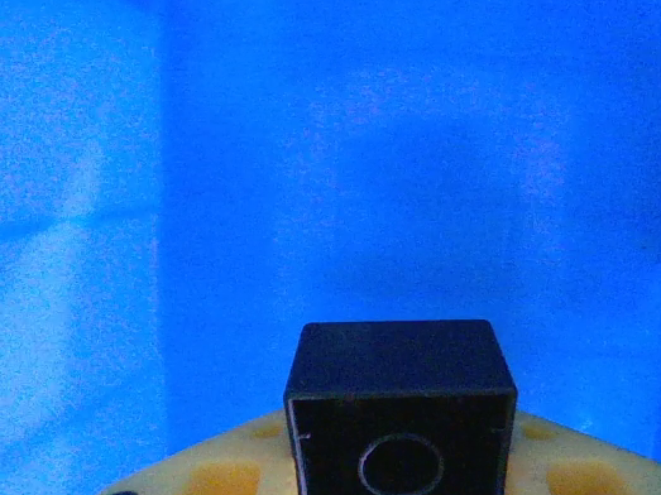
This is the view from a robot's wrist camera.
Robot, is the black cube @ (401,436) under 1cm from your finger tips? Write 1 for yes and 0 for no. 0
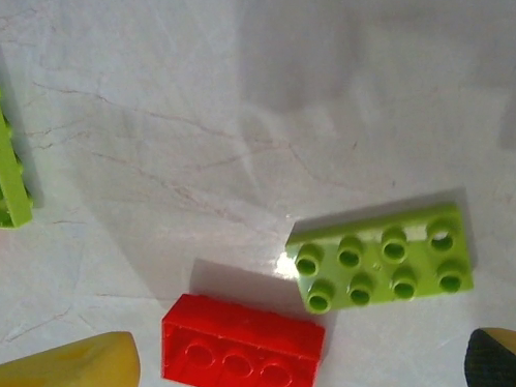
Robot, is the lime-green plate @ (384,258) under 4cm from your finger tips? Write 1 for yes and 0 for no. 0
